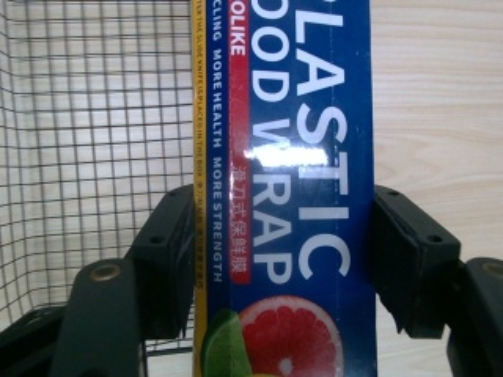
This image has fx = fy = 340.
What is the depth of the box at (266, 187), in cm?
9.1
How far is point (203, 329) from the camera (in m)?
0.08
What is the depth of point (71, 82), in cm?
24.5
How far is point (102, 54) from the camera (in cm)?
24.6
